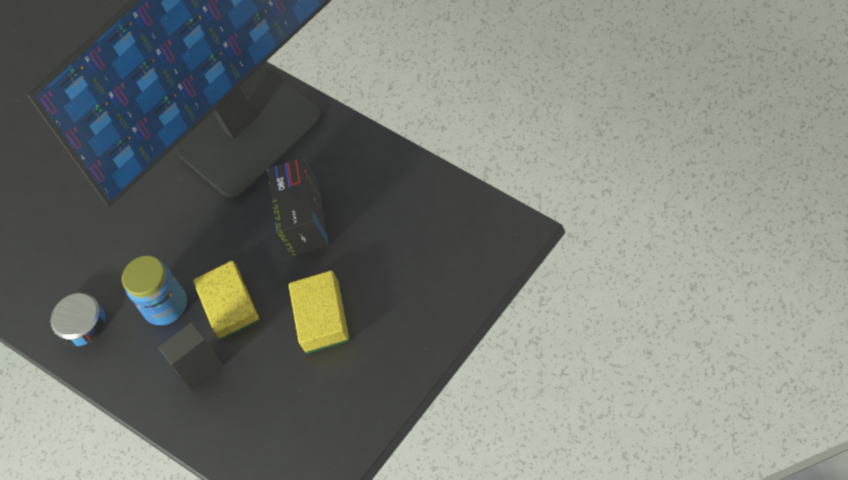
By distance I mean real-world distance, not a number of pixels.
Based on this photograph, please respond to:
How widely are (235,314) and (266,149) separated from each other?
0.324 meters

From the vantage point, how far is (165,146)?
385.6 cm

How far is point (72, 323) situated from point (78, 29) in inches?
24.61

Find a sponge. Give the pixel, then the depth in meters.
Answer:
(319, 312), 3.735 meters

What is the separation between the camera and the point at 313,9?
3.921m

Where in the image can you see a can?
[77, 319]

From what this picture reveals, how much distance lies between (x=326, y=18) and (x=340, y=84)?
0.186m

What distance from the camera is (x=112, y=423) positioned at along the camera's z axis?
4.844 meters

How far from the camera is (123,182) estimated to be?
3.833 m

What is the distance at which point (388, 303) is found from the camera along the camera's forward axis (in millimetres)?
3757

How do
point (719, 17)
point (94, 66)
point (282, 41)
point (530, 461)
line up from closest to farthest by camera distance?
point (94, 66), point (282, 41), point (530, 461), point (719, 17)

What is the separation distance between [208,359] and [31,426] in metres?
1.257

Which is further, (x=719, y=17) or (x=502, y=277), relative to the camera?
(x=719, y=17)

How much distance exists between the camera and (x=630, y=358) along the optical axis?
4.613 meters

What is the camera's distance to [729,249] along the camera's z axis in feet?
15.347

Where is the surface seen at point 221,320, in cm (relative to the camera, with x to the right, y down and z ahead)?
(-32.4, 12.9, 378.6)

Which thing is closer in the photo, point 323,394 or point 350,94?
point 323,394

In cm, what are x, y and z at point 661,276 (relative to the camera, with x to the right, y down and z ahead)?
(47.1, 7.2, 468.7)

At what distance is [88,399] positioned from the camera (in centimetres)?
381.5
